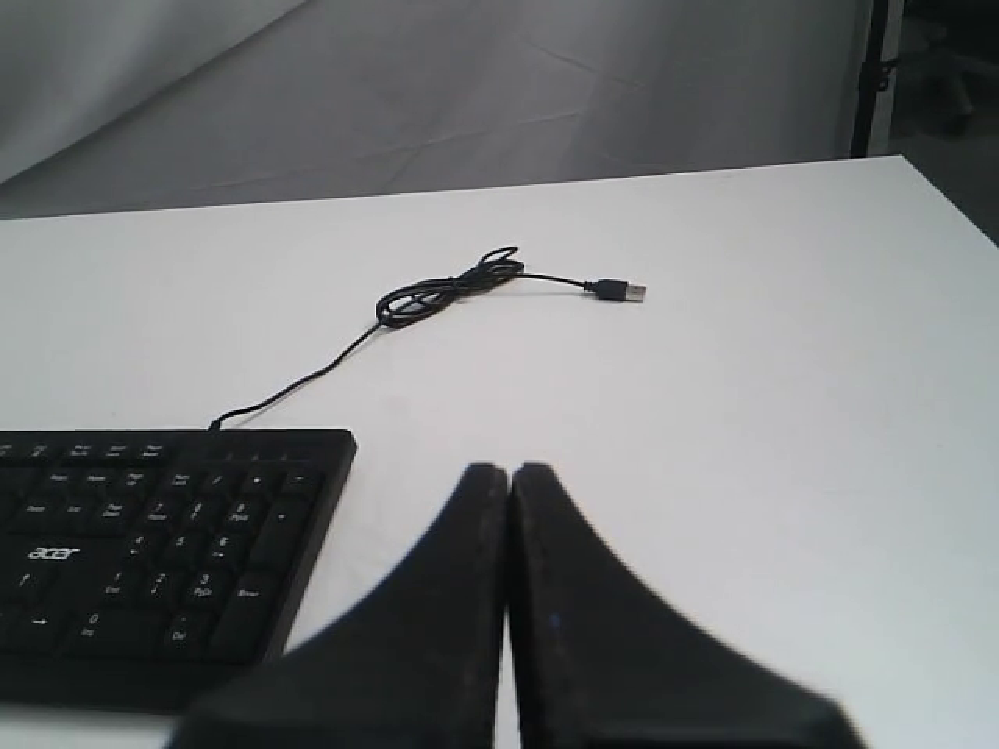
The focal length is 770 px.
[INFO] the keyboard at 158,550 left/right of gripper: left
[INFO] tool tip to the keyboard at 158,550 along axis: 17.5 cm
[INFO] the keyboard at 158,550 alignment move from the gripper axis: 14.2 cm to the left, then 12.1 cm down
